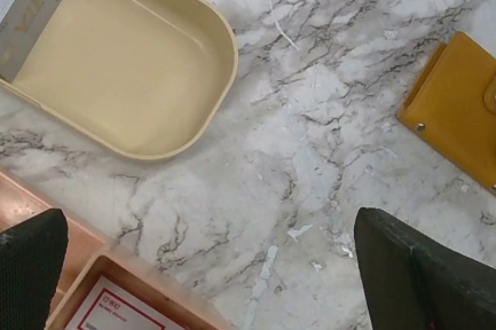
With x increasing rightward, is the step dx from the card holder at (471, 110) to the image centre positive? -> No
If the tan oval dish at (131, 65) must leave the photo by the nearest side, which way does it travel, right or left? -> Left
